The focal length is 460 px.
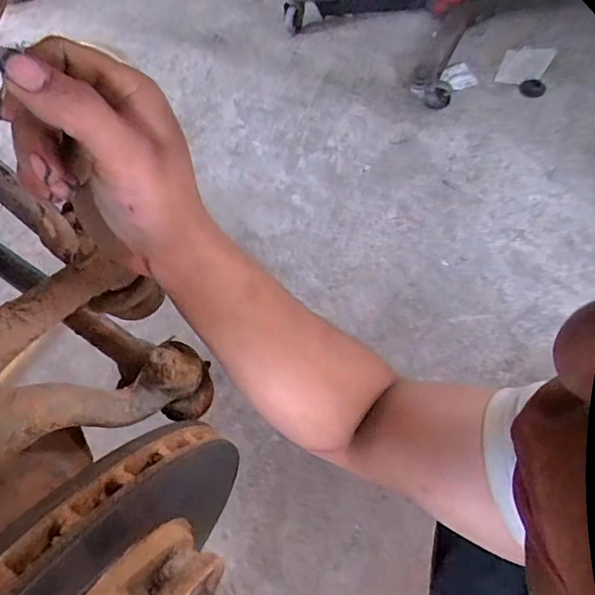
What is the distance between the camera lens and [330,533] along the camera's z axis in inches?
26.75

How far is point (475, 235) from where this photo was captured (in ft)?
3.179

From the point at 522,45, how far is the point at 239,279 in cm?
140.6

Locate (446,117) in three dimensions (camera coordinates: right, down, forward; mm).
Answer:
(383, -462, 1190)

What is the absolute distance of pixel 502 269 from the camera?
0.922 m

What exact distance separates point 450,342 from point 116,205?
0.741 meters

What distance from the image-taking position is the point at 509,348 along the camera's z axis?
2.707ft

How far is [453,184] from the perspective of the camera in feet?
3.447

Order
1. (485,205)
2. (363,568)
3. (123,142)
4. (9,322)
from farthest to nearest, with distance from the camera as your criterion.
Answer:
1. (485,205)
2. (363,568)
3. (9,322)
4. (123,142)

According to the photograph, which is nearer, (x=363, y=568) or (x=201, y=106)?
(x=363, y=568)

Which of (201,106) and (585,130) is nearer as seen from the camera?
(585,130)

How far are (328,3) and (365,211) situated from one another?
2.686 ft

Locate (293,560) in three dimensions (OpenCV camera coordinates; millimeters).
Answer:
(-6, 380, 670)

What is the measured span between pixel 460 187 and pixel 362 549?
771 mm

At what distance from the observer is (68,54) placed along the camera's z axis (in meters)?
0.204

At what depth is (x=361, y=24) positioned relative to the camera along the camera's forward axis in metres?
1.425

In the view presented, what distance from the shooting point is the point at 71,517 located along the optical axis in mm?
194

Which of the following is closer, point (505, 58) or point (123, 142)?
point (123, 142)

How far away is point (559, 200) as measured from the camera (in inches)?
40.05

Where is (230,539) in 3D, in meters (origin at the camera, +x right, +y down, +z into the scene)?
(-0.099, 0.357, 0.683)

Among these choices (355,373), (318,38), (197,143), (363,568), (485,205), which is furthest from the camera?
(318,38)

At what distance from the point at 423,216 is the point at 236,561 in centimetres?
74.4

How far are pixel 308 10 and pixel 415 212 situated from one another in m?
0.900
